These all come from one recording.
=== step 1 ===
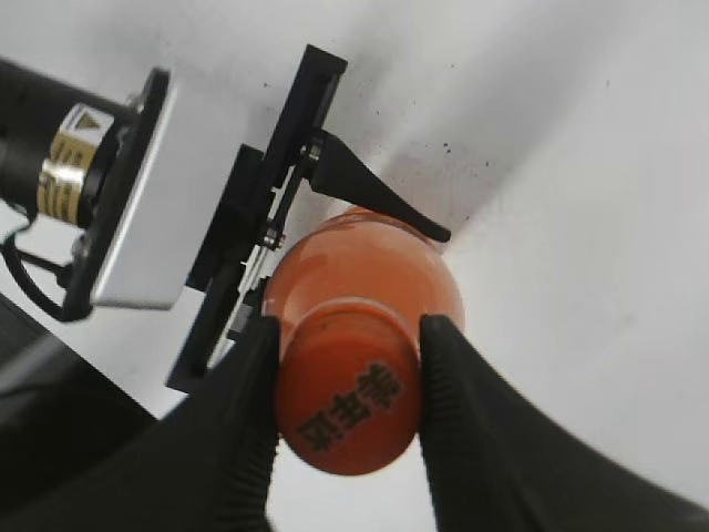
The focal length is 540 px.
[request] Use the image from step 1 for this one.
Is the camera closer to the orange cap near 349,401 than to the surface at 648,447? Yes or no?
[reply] Yes
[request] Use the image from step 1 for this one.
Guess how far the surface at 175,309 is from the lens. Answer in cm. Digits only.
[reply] 35.4
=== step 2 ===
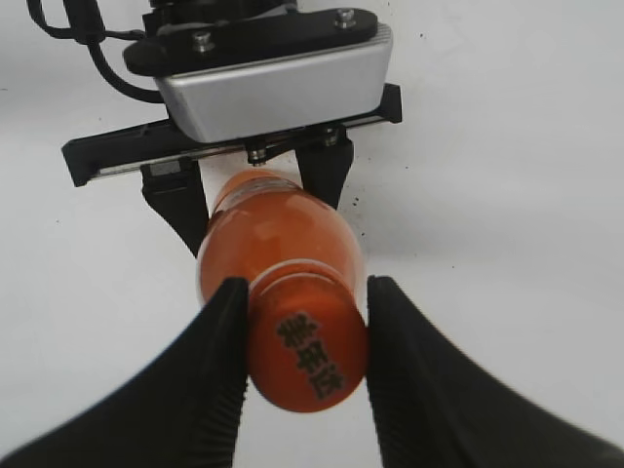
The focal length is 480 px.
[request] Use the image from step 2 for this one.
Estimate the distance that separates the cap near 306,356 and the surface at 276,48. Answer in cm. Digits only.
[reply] 8.8
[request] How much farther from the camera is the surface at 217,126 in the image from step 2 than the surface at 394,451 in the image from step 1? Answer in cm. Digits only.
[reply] 4.0
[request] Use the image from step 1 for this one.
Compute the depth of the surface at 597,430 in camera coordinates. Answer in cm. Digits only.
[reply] 34.1
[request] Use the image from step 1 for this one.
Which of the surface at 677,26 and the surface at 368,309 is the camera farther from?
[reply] surface at 677,26
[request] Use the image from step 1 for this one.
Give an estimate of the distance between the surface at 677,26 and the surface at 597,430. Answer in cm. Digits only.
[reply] 24.3
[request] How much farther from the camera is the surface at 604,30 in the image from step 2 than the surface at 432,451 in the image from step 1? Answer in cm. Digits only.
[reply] 26.0
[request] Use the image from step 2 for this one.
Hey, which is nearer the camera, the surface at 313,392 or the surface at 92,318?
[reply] surface at 313,392
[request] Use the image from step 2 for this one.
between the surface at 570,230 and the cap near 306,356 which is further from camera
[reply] surface at 570,230
